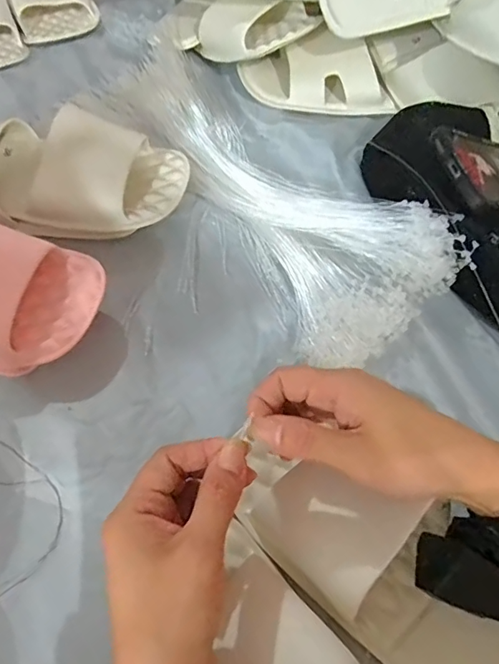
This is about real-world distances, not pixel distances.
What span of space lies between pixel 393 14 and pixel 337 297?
29.7cm

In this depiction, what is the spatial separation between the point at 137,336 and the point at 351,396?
0.200 m

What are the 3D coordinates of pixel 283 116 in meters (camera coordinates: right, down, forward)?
(0.037, -0.232, 0.518)

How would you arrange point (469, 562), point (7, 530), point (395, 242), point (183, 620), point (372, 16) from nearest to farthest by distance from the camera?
point (183, 620)
point (469, 562)
point (7, 530)
point (395, 242)
point (372, 16)

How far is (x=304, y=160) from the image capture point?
0.479 metres

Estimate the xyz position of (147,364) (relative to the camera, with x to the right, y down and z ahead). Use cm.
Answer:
(-7.8, 2.5, 37.0)

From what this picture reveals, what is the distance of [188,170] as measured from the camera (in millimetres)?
435

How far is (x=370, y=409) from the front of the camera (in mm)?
238

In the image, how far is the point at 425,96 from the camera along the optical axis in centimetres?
49.2

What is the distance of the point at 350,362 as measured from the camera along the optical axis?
345 millimetres

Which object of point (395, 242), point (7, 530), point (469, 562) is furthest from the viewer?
point (395, 242)

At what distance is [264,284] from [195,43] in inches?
13.45

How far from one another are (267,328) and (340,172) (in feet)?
0.606

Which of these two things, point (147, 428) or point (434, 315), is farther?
point (434, 315)

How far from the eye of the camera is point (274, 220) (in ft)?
1.405

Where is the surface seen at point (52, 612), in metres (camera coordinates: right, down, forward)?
(-0.118, 0.168, 0.288)

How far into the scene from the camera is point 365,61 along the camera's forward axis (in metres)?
0.506

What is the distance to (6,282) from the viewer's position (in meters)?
0.343

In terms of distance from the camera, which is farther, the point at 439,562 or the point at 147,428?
the point at 147,428

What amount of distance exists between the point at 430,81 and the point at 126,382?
1.424 feet

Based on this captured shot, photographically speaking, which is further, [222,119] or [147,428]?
[222,119]

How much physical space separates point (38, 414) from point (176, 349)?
0.111 metres

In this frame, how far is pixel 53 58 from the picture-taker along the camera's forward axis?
57.5cm
